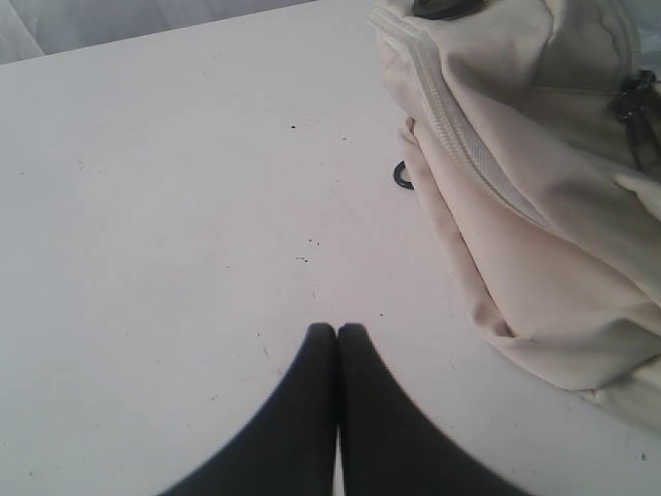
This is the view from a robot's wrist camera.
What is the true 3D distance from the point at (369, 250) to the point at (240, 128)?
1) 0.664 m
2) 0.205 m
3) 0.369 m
2) 0.205 m
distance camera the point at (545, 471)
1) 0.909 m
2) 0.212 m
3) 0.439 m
2) 0.212 m
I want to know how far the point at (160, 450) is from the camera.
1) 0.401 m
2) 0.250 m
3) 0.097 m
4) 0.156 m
2) 0.250 m
